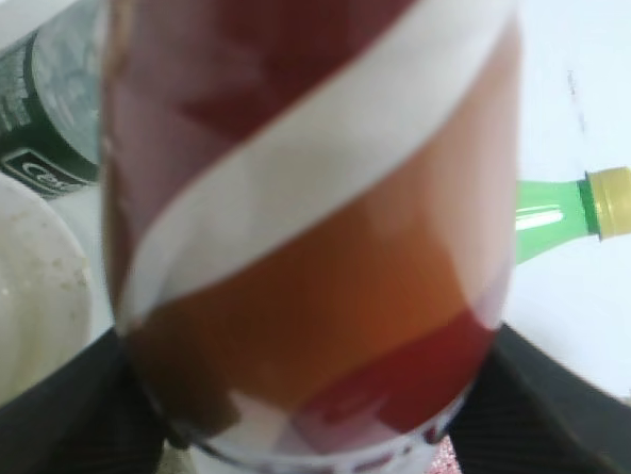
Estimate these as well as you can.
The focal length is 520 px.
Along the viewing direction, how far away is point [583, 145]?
360mm.
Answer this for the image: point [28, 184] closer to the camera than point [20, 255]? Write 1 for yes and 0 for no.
0
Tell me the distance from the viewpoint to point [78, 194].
236mm.
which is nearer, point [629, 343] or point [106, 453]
Point [106, 453].
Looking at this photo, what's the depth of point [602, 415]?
71mm.
